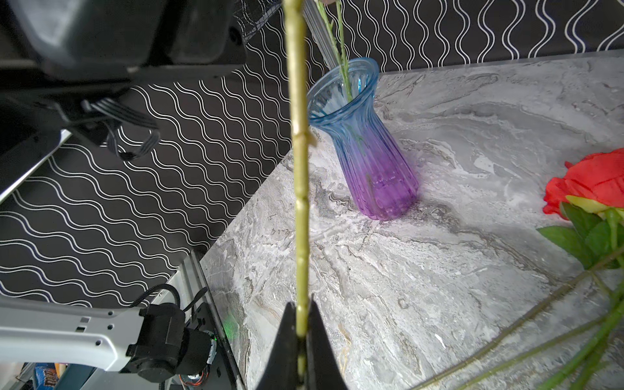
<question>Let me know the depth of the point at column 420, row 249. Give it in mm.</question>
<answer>316</answer>
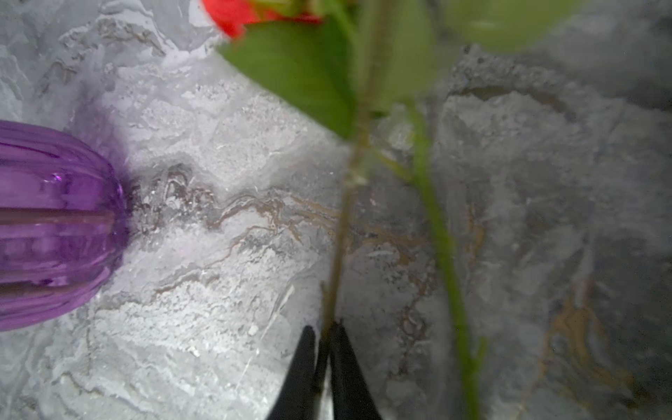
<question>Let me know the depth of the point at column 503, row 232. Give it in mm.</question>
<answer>83</answer>
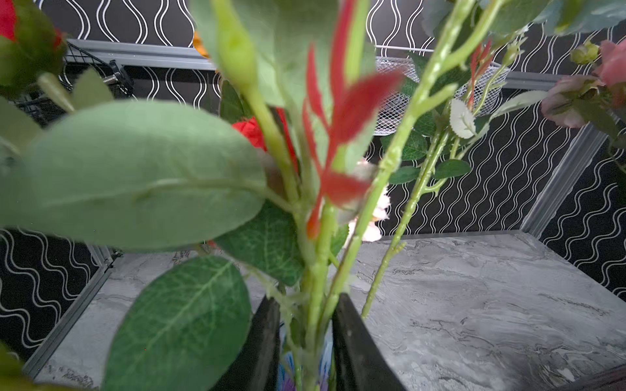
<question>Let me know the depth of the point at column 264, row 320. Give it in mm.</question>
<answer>78</answer>
